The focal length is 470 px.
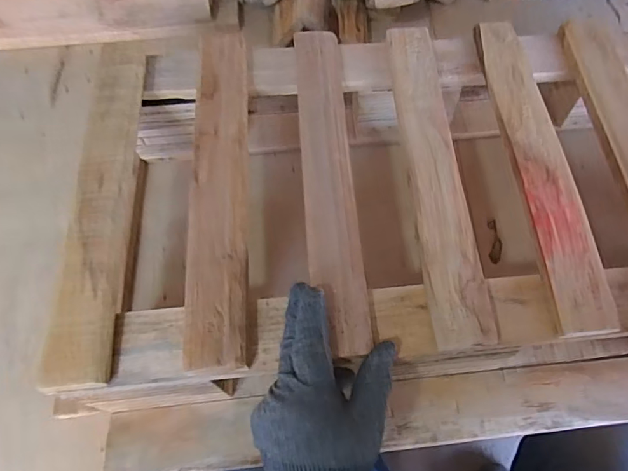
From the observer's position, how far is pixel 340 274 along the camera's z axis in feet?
1.27

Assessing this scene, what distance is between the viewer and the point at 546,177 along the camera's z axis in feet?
1.39

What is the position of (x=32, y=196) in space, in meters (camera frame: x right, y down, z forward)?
(-0.331, -0.047, 0.602)

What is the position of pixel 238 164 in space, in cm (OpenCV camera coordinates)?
(-6.8, -6.5, 44.6)

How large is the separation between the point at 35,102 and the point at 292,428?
0.59 m

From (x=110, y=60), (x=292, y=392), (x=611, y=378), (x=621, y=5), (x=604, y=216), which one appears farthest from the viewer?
(x=621, y=5)

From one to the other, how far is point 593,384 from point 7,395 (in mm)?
588

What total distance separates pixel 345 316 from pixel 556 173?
0.799ft

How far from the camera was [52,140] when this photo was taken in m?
0.65

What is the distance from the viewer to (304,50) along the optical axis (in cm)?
49.9

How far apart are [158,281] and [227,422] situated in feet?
0.59

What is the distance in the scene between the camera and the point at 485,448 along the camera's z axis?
975mm

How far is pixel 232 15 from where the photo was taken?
27.97 inches

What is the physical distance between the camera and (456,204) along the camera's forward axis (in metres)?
0.41

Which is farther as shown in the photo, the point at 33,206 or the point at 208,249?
the point at 33,206

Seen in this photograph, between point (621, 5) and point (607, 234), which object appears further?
point (621, 5)

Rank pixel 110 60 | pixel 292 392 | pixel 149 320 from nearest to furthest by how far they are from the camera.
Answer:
pixel 292 392
pixel 149 320
pixel 110 60

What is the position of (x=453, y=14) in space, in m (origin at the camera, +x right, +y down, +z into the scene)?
(0.218, -0.341, 0.710)

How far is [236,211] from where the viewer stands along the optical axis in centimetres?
41.8

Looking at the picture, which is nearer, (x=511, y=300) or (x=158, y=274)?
(x=511, y=300)

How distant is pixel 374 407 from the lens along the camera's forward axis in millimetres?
343

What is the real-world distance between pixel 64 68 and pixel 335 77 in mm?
431

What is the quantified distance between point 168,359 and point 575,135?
543 mm
